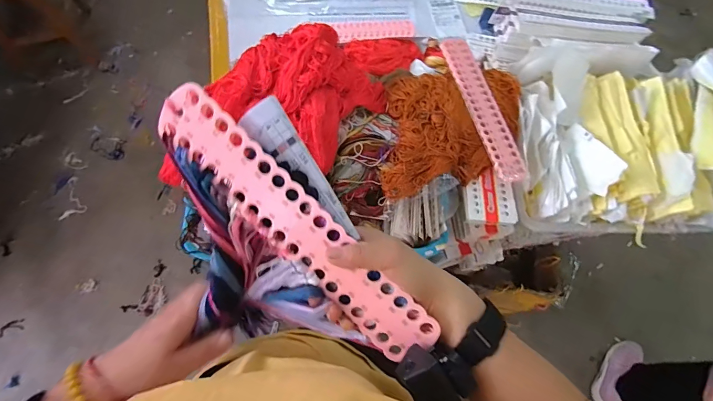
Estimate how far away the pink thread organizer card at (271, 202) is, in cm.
31.0
